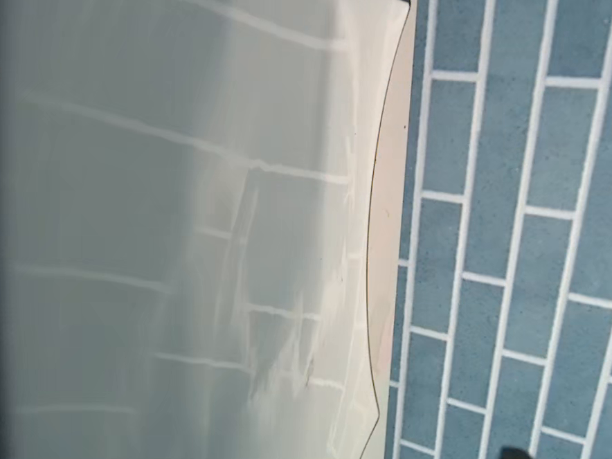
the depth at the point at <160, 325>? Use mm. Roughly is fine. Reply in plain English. It's 120mm away.
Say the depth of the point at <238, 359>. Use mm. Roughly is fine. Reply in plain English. Roughly 159mm.
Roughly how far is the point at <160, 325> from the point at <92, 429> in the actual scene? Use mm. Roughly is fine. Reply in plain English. roughly 25mm
